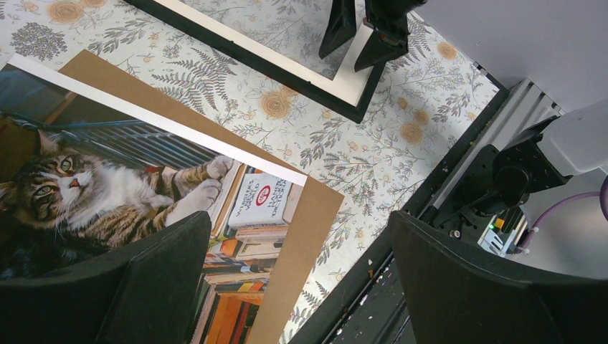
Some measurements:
Q1. need distance the surface at [519, 165] to the surface at [155, 224]
I need it in cm.
A1. 43.1 centimeters

Q2. Okay, the surface at [289, 155] versus the surface at [155, 224]: which one's closer to the camera?
A2. the surface at [155, 224]

Q3. Which has the lower depth value, the surface at [469, 153] or the surface at [79, 130]?
A3. the surface at [79, 130]

Q4. Say how far the surface at [79, 130] is from the surface at [230, 94]. I need it in cm.
A4. 19.1 centimeters

Q5. How far away does the surface at [519, 165] sit from the point where this was shot? I need it in cm.
A5. 36.0 centimeters

